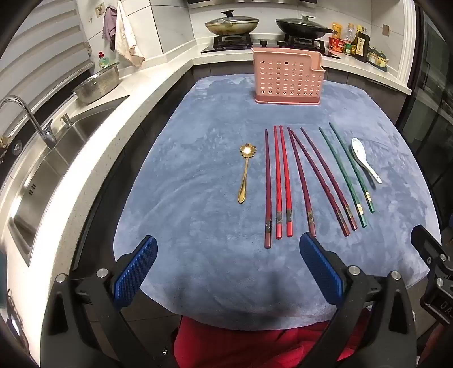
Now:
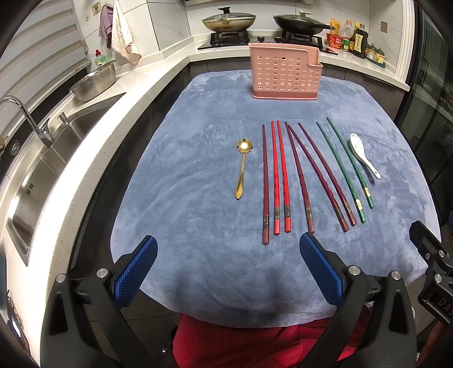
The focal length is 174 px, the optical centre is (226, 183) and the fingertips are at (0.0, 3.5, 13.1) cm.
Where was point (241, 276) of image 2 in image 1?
[243, 279]
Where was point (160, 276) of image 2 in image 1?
[163, 278]
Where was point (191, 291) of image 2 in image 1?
[194, 294]
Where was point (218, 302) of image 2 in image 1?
[220, 304]
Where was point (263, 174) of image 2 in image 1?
[265, 179]
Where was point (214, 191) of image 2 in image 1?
[218, 194]
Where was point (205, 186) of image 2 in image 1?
[209, 190]
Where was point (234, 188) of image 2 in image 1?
[237, 192]
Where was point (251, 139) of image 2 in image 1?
[254, 144]
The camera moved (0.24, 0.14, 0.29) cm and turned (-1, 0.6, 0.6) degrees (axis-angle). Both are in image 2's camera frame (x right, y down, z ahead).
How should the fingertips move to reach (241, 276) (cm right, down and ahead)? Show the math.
In image 1: (243, 279)
Lens distortion: too large to triangulate
Estimated depth ≈ 19.6 cm
Right of the camera ≈ 1.8 cm
Down from the camera ≈ 11.6 cm
From the fingertips = (right, down, depth) − fingertips = (1.8, 11.6, 19.6) − (0.0, 3.5, 13.1) = (1.8, 8.1, 6.5) cm
Would closing now pinch that exact spot? no
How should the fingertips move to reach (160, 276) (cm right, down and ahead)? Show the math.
In image 1: (163, 278)
Lens distortion: too large to triangulate
Estimated depth ≈ 20.4 cm
Right of the camera ≈ -9.3 cm
Down from the camera ≈ 12.8 cm
From the fingertips = (right, down, depth) − fingertips = (-9.3, 12.8, 20.4) − (0.0, 3.5, 13.1) = (-9.3, 9.3, 7.3) cm
Would closing now pinch that exact spot? no
